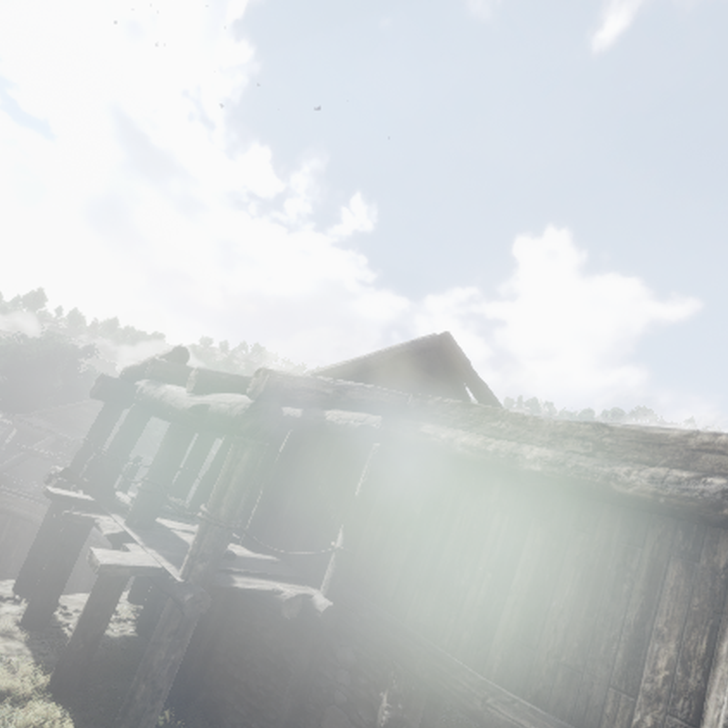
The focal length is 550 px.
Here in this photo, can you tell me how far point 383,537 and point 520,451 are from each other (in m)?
2.23

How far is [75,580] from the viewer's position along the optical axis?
24512mm

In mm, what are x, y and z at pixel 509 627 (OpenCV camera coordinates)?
(1507, 2760, 5683)

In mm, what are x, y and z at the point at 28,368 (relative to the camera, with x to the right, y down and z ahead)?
(-32342, 638, 52171)

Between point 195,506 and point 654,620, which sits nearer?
point 654,620

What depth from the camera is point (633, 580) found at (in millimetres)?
5087

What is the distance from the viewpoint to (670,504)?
509 centimetres

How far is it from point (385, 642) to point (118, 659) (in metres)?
5.24

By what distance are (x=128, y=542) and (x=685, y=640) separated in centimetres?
690

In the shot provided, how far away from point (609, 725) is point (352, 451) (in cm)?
482

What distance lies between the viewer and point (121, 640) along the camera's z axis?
10.1m

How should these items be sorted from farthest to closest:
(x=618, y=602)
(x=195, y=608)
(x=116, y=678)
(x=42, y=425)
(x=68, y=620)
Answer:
(x=42, y=425) > (x=68, y=620) > (x=116, y=678) > (x=195, y=608) > (x=618, y=602)

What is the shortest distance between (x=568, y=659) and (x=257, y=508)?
582 cm

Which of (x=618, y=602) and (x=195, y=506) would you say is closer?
(x=618, y=602)

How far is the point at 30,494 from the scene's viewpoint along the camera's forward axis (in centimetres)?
2748

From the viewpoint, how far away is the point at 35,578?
11429mm

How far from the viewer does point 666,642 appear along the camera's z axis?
4.67 meters

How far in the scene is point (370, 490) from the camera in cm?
785

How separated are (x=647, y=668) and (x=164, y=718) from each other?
6680 mm

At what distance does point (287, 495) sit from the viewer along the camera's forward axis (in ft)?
30.5

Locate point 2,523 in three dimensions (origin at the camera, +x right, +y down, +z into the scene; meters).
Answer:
(-15.46, 6.91, 22.88)

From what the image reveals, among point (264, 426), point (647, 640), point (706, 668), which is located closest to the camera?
point (706, 668)

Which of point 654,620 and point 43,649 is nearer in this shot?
point 654,620
